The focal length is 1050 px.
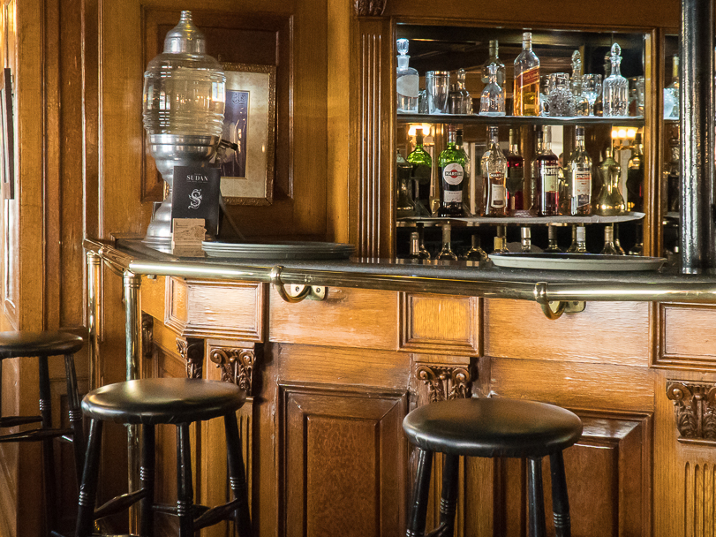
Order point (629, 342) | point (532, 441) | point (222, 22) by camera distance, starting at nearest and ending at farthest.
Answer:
point (532, 441), point (629, 342), point (222, 22)

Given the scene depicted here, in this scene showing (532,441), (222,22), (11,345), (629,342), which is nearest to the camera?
(532,441)

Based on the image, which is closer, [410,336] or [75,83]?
[410,336]

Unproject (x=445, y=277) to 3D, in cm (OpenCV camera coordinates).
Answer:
(21, 2, 257)

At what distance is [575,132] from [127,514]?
8.03 feet

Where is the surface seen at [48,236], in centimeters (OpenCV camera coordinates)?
(-115, -12, 389)

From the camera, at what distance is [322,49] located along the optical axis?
4176 mm

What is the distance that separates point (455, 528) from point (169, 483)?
3.55 feet

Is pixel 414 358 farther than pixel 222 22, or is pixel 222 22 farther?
pixel 222 22

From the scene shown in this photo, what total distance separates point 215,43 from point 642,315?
2.18 m

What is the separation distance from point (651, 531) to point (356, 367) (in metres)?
0.84

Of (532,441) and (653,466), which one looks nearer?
(532,441)

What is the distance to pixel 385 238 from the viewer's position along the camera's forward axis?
4111mm

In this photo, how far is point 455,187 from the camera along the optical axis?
4420 mm

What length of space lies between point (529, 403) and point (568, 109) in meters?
2.45

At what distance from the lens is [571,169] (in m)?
4.58

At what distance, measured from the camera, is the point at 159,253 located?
3.16 meters

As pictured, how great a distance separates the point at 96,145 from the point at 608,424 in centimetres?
223

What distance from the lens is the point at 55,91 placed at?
3.86 m

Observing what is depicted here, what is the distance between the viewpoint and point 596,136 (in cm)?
461

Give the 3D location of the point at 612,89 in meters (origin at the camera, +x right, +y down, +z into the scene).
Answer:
(1.09, -0.76, 4.49)

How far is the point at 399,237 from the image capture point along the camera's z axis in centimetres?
436

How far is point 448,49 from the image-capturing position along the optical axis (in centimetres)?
444
